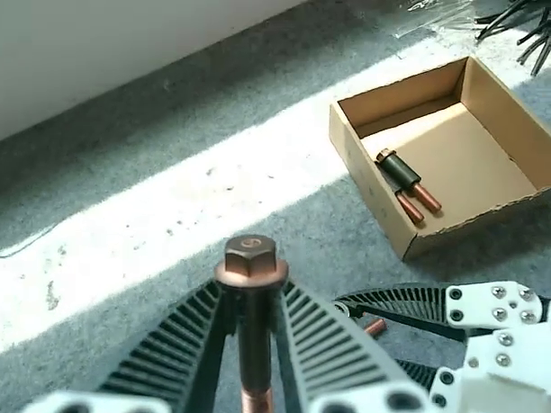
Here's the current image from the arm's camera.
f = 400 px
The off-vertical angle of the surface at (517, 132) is 2 degrees.
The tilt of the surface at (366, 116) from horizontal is 89 degrees.
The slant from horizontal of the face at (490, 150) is 1 degree.
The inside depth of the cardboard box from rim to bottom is 0.049 metres.
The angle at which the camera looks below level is 59 degrees.
